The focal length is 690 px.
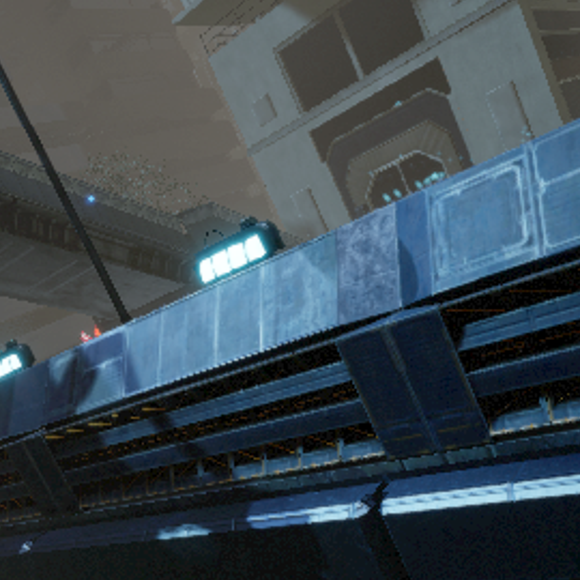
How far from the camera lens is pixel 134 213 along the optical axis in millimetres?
18895

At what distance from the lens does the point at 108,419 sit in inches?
316

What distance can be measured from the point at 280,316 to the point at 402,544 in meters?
2.29

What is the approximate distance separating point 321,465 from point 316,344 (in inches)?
46.9

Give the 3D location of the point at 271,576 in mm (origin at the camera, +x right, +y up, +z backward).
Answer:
(-170, -2836, -6516)

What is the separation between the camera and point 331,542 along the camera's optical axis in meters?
5.89

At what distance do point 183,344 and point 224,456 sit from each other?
4.23ft

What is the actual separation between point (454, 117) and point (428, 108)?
1.01 meters

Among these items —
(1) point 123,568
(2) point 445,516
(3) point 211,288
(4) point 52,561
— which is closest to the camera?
(2) point 445,516

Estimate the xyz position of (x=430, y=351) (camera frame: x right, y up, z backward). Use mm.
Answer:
(1101, -492, -5239)

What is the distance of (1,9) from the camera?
5227cm

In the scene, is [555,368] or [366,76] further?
[366,76]

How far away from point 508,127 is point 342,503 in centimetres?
1999

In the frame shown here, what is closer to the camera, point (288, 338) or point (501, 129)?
point (288, 338)

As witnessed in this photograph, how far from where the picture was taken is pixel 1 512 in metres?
10.5

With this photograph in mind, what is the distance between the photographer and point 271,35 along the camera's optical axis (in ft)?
89.8

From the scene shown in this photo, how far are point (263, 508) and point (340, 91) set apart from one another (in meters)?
22.0

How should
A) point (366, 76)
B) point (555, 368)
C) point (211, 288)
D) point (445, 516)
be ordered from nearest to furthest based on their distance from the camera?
point (555, 368), point (445, 516), point (211, 288), point (366, 76)

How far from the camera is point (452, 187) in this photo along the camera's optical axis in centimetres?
538

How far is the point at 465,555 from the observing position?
16.7ft

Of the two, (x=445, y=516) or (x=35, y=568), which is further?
(x=35, y=568)

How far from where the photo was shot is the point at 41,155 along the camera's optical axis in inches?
444

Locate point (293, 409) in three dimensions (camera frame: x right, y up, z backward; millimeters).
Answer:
(46, -1170, -6532)
